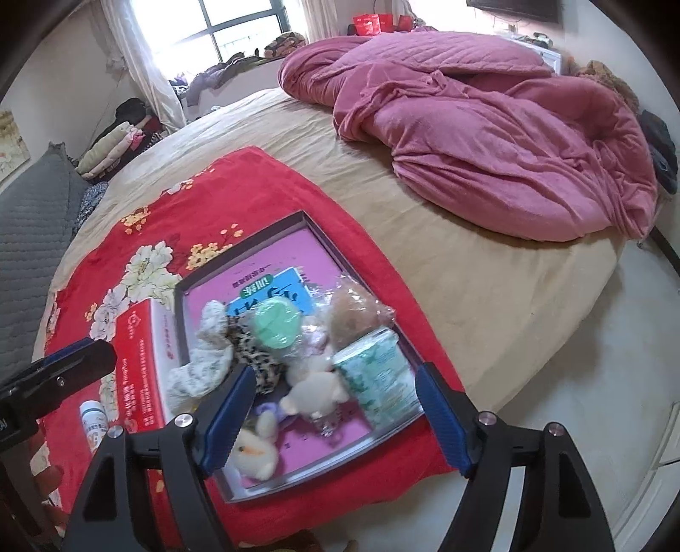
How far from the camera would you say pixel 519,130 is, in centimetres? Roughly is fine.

Depth: 27 cm.

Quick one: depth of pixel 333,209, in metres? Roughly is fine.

0.38 m.

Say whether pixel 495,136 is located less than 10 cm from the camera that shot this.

Nope

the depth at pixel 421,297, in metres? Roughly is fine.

Somewhere near 0.29 m.

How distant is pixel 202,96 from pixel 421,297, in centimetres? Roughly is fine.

roughly 293 cm

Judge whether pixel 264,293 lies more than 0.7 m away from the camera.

Nope

